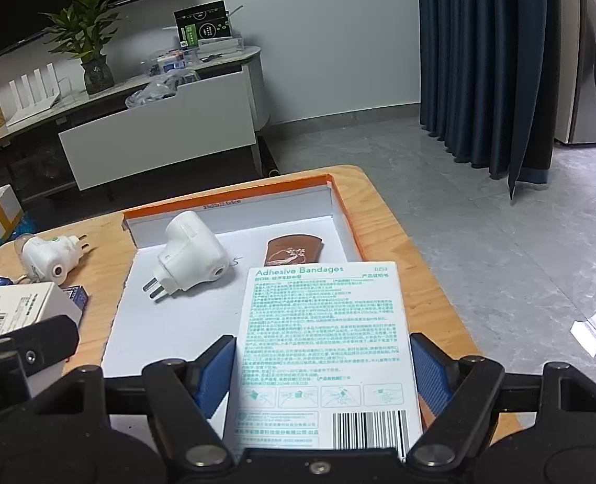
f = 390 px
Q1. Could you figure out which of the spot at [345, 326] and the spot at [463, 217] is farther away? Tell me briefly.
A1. The spot at [463, 217].

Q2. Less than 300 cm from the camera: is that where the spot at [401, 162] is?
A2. Yep

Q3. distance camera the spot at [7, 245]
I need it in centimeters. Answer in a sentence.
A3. It's 49.5 cm away.

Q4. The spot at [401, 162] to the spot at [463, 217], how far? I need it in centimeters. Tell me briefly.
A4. Estimated: 40.2 cm.

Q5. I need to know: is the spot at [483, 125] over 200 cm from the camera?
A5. Nope

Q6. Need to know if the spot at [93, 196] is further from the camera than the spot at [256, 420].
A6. Yep

